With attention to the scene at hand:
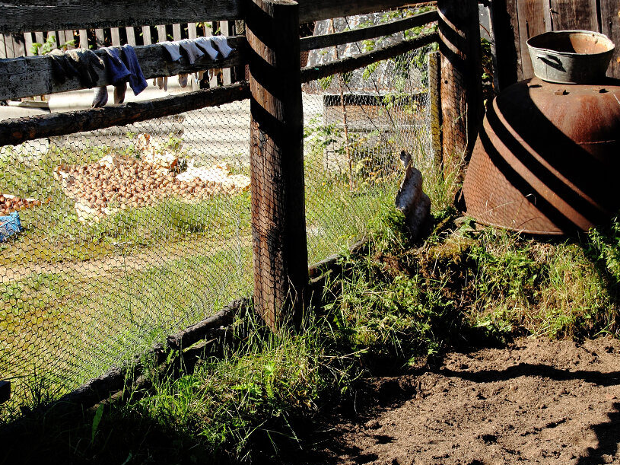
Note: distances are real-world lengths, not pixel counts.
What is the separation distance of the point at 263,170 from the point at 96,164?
320 cm

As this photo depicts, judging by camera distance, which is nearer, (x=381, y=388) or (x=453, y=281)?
(x=381, y=388)

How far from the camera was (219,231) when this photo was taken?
15.8 ft

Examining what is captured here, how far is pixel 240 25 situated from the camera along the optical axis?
13.2 ft

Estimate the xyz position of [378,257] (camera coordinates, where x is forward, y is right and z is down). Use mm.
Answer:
(4832, 443, 163)

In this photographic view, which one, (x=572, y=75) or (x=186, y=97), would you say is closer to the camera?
(x=186, y=97)

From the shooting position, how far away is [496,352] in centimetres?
441

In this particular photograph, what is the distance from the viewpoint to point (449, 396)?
3925mm

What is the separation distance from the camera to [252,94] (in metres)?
3.83

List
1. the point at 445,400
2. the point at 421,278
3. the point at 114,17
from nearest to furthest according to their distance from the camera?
1. the point at 114,17
2. the point at 445,400
3. the point at 421,278

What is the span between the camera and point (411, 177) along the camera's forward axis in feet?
16.9

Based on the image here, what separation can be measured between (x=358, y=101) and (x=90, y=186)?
250 cm

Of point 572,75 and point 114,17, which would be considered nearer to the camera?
point 114,17

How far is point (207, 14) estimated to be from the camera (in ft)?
11.7

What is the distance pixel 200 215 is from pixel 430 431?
2290mm

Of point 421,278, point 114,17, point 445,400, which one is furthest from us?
point 421,278

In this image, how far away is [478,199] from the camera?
5.26 metres

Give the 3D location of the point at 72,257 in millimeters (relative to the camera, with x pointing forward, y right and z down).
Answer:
(4767, -1480, 159)

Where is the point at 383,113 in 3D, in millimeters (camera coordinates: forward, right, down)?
(5785, 563, -918)

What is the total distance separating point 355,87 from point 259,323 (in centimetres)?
343

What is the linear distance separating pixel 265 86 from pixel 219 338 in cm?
129

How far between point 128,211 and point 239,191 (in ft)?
4.09

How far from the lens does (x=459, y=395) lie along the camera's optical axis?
12.9 ft
